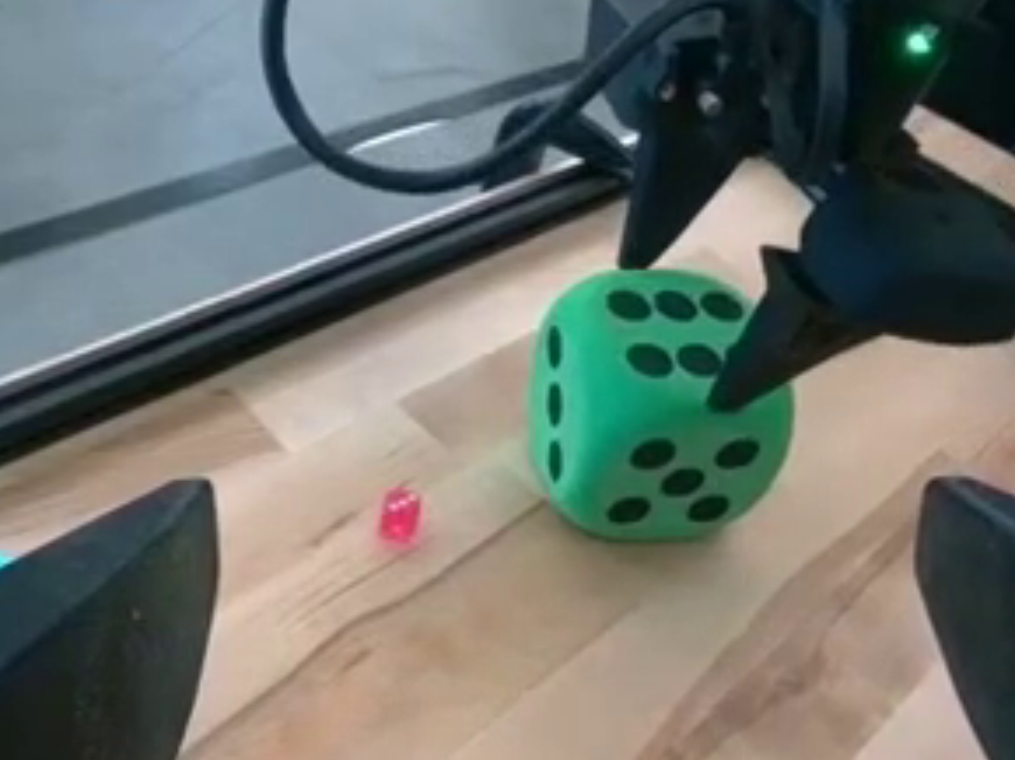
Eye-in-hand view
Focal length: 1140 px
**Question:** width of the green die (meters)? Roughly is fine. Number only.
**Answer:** 0.10

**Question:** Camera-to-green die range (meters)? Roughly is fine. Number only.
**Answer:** 0.41

